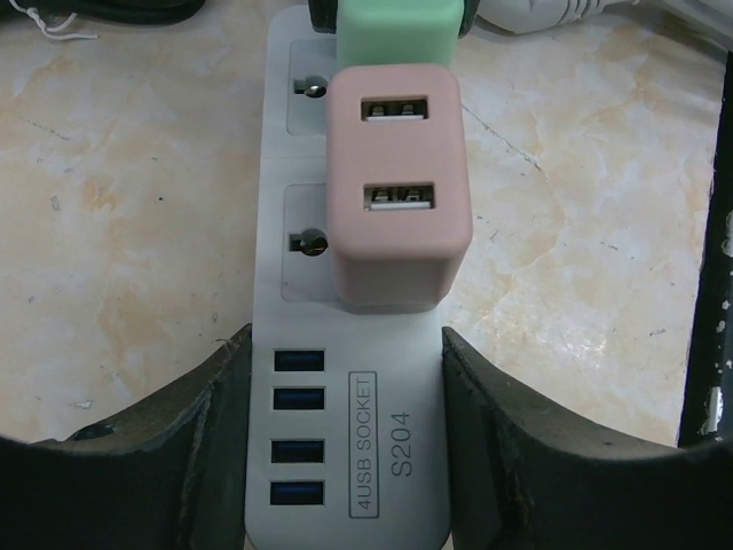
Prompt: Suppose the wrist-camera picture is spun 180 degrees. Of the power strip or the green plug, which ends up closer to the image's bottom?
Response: The green plug

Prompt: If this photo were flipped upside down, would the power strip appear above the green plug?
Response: Yes

